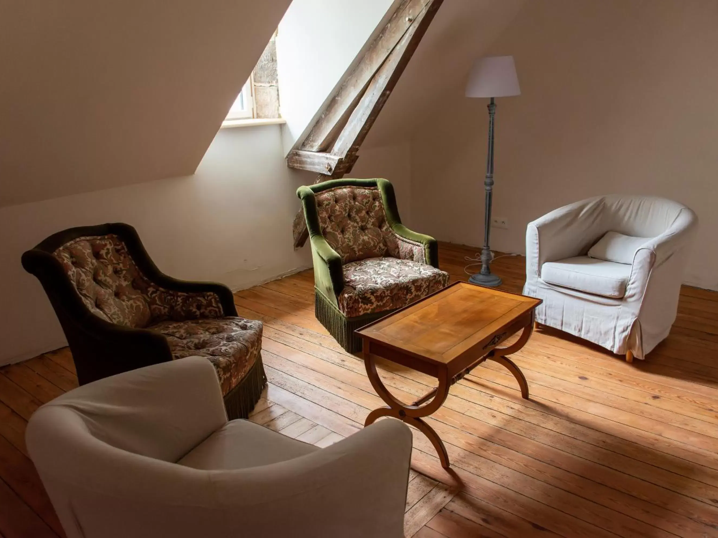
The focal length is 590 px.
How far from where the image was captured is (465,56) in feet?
14.6

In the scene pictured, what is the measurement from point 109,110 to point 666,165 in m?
3.61

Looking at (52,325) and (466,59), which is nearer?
(52,325)

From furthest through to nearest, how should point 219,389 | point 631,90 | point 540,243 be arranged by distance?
point 631,90 → point 540,243 → point 219,389

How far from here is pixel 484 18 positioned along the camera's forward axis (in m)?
4.16

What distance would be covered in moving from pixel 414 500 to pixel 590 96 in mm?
3427

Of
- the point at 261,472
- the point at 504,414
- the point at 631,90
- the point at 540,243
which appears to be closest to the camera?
the point at 261,472

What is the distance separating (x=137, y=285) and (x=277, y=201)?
1801 mm

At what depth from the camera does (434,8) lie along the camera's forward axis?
11.2ft

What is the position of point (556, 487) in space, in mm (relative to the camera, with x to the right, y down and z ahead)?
(746, 826, 2206)

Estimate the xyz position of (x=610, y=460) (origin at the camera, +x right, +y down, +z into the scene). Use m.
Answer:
(1.02, 0.78, 2.36)

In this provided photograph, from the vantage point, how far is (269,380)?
3.06 m

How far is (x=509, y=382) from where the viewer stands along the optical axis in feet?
9.79

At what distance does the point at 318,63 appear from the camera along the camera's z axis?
12.9ft

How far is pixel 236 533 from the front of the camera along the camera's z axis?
3.91 feet

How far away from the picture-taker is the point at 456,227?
545 centimetres

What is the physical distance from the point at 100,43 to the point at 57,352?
1.87 meters

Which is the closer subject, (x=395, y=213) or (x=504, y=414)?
(x=504, y=414)

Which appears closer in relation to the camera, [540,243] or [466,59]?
[540,243]

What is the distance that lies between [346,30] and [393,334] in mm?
2223

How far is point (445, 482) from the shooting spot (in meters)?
2.25

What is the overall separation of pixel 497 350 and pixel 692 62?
2576mm

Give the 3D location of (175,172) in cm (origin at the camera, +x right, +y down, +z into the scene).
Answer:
(-117, -62, 377)
